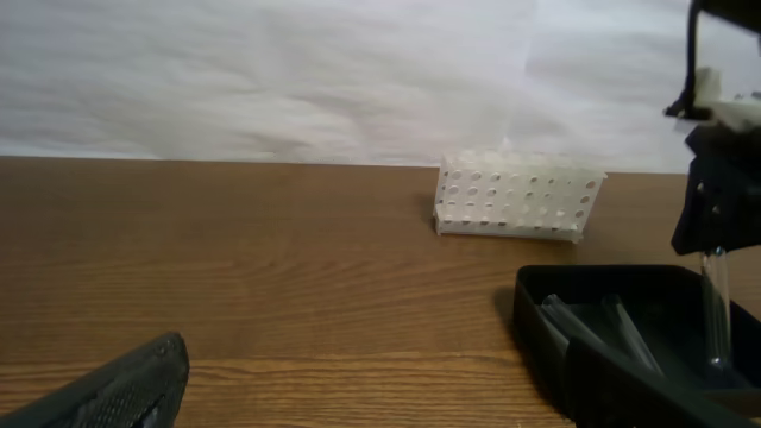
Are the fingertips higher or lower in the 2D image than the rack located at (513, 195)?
Lower.

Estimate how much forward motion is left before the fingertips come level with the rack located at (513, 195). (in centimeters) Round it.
36cm.

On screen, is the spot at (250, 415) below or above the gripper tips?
Below.

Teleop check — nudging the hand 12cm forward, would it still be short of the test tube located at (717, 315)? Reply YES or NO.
YES.

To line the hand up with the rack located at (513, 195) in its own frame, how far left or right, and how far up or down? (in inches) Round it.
6in right, 4in down.

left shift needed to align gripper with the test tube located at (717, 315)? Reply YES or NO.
NO.

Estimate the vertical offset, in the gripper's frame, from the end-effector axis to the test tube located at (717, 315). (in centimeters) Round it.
14cm down.

